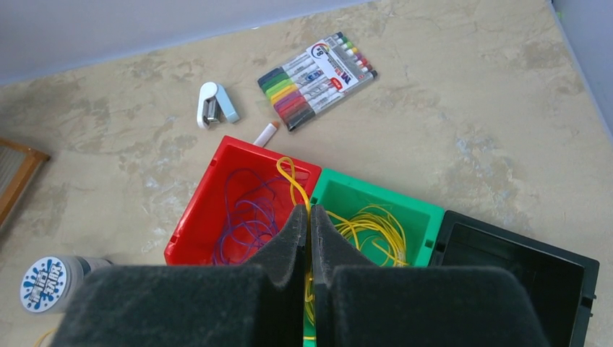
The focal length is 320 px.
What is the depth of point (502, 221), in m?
0.341
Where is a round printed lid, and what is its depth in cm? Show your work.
Position in the image: (43, 283)
Endpoints: (23, 304), (63, 264)
Size in the image = √((63 - 23)² + (304 - 264)²) = 57 px
Real size ≈ 5.8 cm
Distance = focal length · real size / size in the image = 320 · 5.8 / 57 = 32.6 cm
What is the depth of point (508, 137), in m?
0.368
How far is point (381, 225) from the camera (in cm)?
31.8
